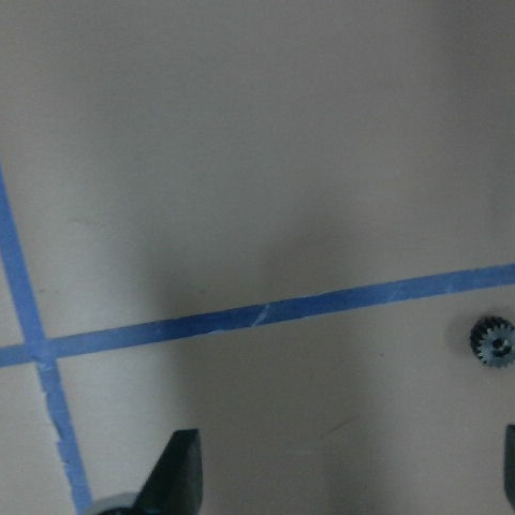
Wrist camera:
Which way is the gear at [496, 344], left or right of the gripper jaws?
right

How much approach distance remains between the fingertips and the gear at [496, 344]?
about 72 millimetres

